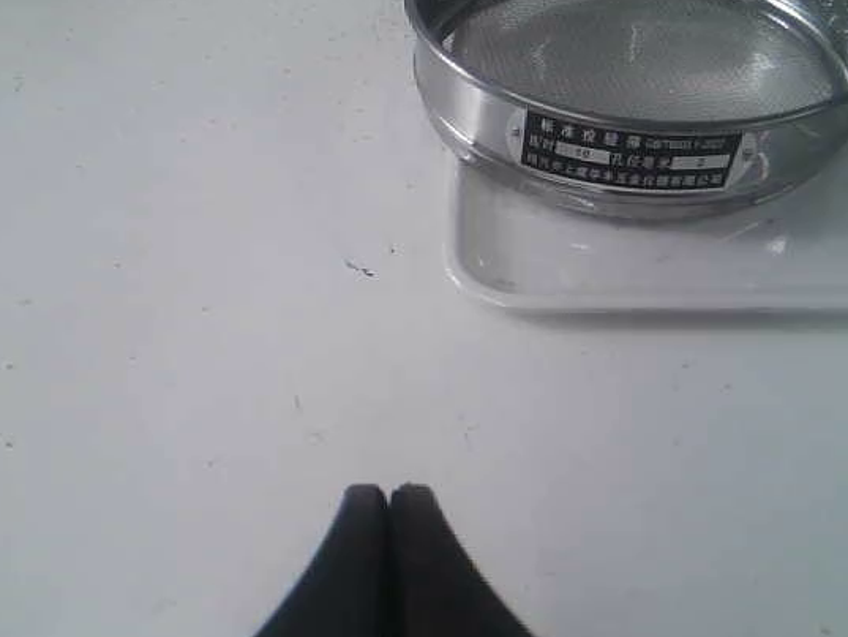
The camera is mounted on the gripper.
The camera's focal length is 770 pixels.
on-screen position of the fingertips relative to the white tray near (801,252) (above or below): below
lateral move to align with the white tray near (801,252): 16.1 centimetres to the right
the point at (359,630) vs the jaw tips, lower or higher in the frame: lower
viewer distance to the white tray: 30.1 centimetres
